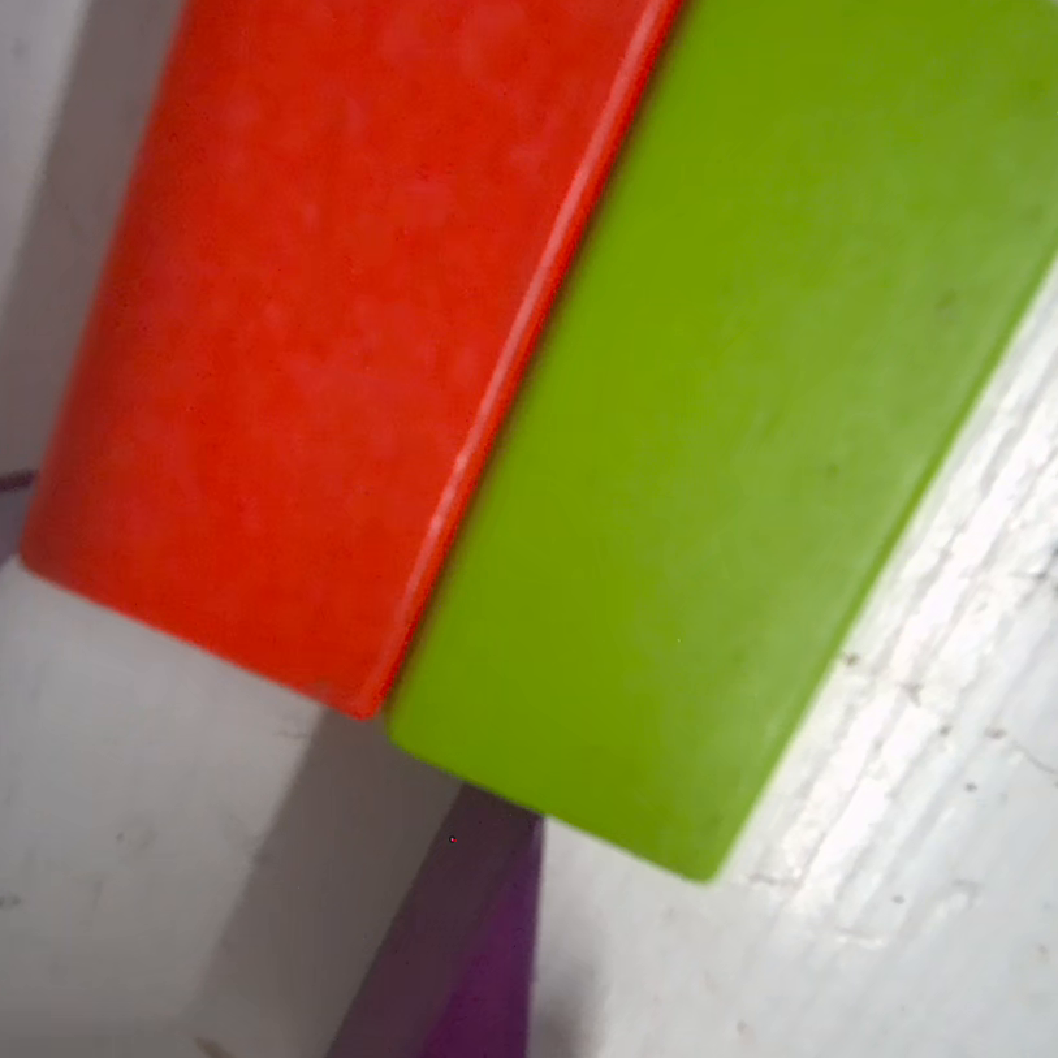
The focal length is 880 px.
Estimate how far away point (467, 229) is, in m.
0.058
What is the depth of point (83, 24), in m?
0.082
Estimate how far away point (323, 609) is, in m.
0.065
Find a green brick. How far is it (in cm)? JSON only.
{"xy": [888, 112], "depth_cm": 5.6}
